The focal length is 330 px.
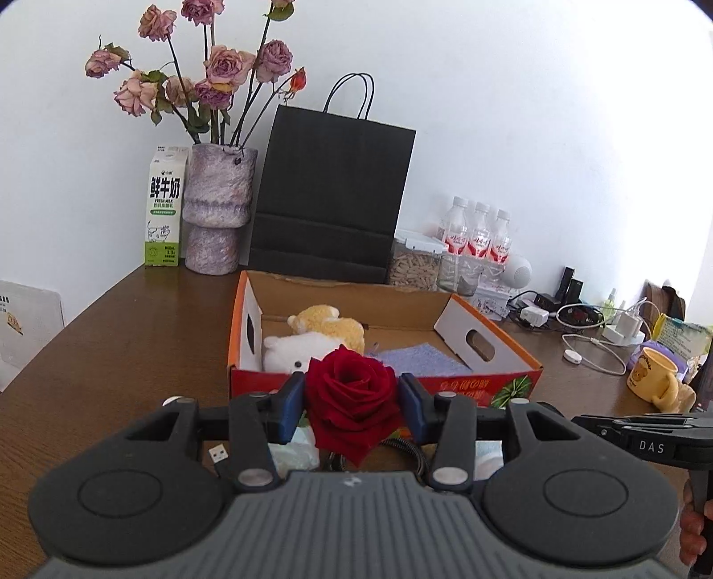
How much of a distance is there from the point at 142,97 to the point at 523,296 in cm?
95.0

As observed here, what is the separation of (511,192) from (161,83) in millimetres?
790

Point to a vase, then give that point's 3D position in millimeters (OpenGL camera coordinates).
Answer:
(218, 214), at (-238, 148, -537)

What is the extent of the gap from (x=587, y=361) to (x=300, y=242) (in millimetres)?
616

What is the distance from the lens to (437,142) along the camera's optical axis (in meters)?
0.66

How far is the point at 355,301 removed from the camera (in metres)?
0.48

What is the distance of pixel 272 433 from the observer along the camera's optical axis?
0.10m

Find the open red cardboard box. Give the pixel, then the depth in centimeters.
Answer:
[485, 387], 30.4 centimeters

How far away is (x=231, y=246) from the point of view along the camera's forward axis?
59.5 centimetres

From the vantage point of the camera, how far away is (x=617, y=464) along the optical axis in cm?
5.0

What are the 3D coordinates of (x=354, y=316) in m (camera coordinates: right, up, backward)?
(0.001, -0.026, -0.494)

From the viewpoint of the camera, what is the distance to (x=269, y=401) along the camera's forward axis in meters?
0.10

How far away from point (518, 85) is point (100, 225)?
3.482 feet

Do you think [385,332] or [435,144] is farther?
[435,144]

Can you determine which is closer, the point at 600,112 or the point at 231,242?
the point at 231,242

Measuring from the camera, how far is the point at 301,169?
0.55 m

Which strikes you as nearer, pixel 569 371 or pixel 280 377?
pixel 280 377

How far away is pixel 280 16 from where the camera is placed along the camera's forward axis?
0.32 meters

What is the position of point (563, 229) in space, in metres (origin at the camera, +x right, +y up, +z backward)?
(0.574, 0.189, -0.771)
